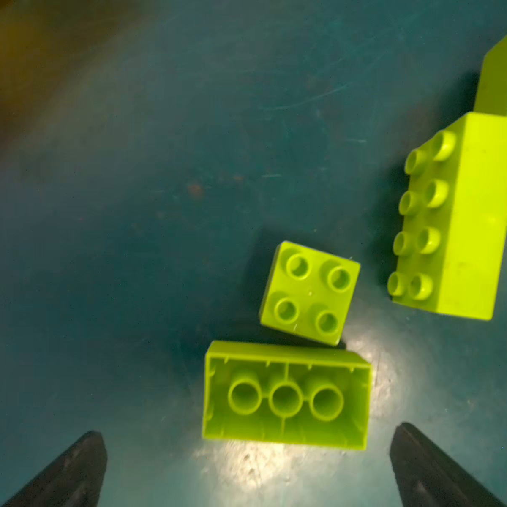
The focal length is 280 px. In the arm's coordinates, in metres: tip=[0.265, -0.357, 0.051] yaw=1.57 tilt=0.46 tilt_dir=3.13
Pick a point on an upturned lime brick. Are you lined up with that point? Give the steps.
Upturned lime brick: at (287, 398)
Where the gripper would land: (246, 402)
Gap right in the image: about 0.017 m
Gap up in the image: about -0.001 m
Image right, in the arm's axes = (cos(yaw), sin(yaw)) = (cos(1.57), sin(1.57)) = (0.001, 1.000)
Image up, in the arm's axes = (-sin(yaw), cos(yaw)) = (-1.000, 0.001)
Move = gap right * image right + gap up * image up = 0.017 * (0.001, 1.000) + (-0.001) * (-1.000, 0.001) = (0.001, 0.017) m
New position = tip + move = (0.265, -0.357) + (0.001, 0.017) = (0.266, -0.340) m
Length of the move = sqrt(0.001^2 + 0.017^2) = 0.017 m
Lined up (within 0.02 m)? 0.017 < 0.02, so yes
